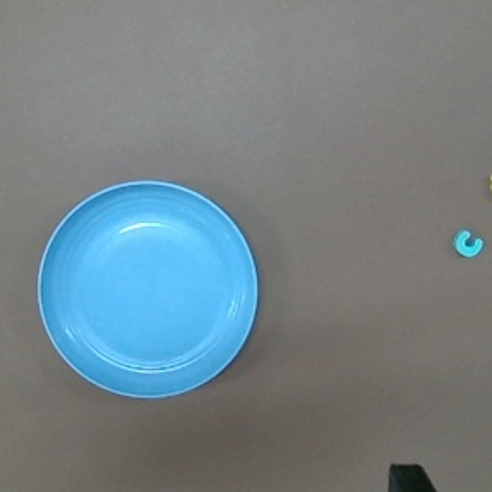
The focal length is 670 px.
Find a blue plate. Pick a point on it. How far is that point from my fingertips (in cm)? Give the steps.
Where the fingertips would meet: at (195, 478), depth: about 16.4 cm
Blue plate: at (150, 278), depth: about 61.7 cm
Forward = object depth - fingertip depth = 61.7 - 16.4 = 45.3 cm
Right of the fingertips: about -7.0 cm
Down from the fingertips: about -1.4 cm
Distance = sqrt(forward^2 + right^2 + down^2) = sqrt(45.3^2 + (-7.0)^2 + (-1.4)^2) = 45.9 cm
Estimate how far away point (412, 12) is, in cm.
60.7
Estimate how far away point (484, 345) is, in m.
0.635
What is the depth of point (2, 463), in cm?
63.3
